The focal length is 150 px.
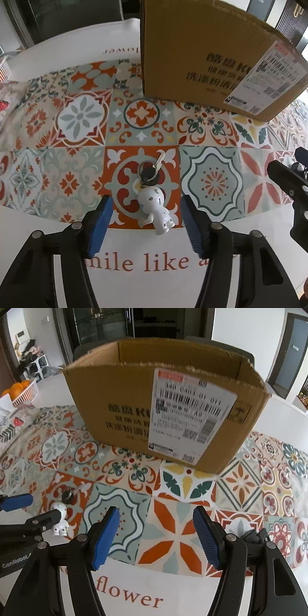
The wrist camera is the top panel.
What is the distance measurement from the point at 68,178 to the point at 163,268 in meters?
0.16

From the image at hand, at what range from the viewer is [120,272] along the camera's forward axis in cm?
12.6

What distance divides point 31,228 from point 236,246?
9.35 inches

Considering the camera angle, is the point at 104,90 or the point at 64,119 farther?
the point at 104,90

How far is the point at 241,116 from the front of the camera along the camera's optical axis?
209 mm

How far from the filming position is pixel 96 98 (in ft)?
0.67

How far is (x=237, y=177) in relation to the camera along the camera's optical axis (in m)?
0.17

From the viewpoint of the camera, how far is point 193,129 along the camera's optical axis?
7.52 inches

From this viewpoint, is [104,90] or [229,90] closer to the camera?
[229,90]

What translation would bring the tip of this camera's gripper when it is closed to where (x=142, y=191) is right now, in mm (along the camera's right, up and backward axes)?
(-4, 5, -9)

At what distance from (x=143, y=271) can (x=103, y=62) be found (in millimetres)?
349

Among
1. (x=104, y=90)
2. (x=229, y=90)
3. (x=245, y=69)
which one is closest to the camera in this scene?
(x=245, y=69)

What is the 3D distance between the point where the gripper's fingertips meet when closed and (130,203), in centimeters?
3.7

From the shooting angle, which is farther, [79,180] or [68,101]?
[68,101]

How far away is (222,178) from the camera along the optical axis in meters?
0.17

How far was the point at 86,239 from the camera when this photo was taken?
0.06 m

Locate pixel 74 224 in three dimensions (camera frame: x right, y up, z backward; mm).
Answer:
(-48, -43, -71)

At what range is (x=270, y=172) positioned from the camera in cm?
10.2

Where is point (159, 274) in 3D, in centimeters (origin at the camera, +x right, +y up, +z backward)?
(0.9, -14.1, -12.8)

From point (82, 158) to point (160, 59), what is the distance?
0.15 meters

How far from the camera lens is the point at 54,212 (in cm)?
14.4

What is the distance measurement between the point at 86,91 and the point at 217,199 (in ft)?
0.83

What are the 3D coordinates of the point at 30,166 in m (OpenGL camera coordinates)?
(-0.185, -0.017, -0.160)

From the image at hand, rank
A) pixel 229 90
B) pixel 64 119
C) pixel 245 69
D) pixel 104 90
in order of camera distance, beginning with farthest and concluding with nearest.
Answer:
pixel 104 90, pixel 64 119, pixel 229 90, pixel 245 69

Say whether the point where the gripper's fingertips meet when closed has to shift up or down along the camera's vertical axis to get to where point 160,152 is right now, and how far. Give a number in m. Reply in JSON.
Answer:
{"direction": "up", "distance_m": 0.044}

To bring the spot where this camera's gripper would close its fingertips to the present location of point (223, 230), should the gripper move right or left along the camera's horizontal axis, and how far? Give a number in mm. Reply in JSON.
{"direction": "right", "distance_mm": 48}

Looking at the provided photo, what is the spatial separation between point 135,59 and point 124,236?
30.0cm
